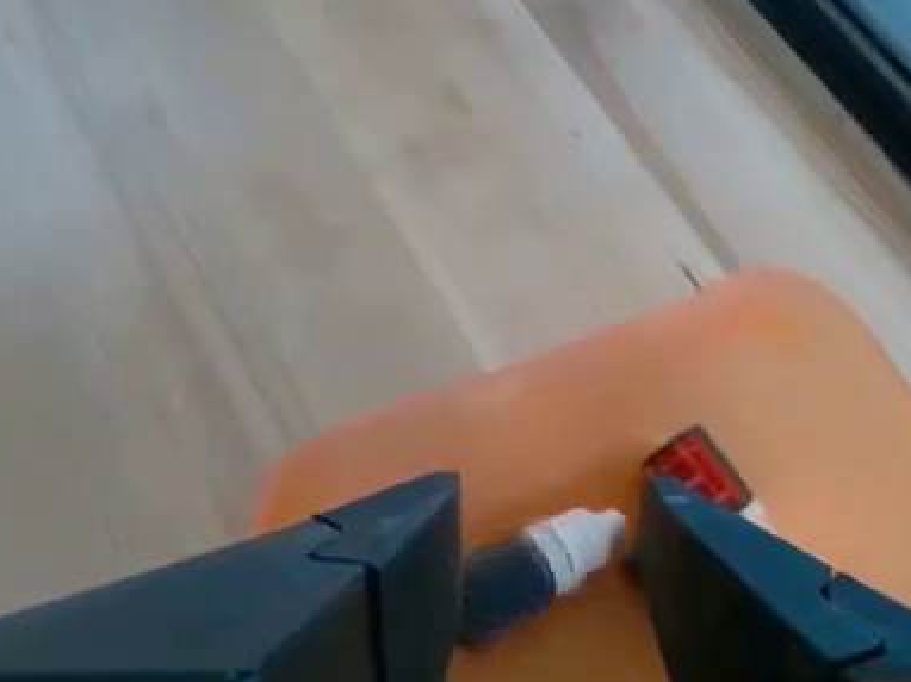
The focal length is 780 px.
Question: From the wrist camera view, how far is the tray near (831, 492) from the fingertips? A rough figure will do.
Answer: Estimated at 13 centimeters.

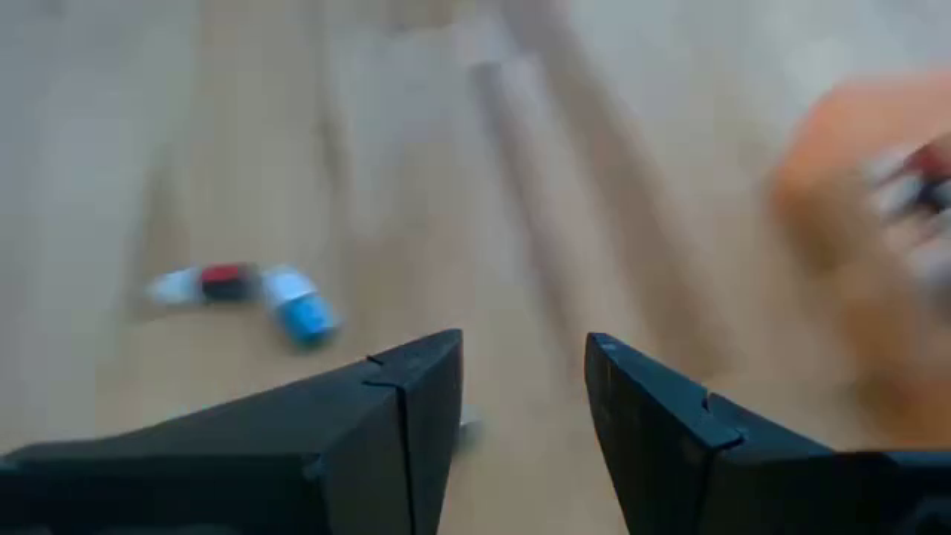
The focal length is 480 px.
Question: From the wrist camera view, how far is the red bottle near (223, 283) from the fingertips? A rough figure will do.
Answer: Estimated at 19 centimeters.

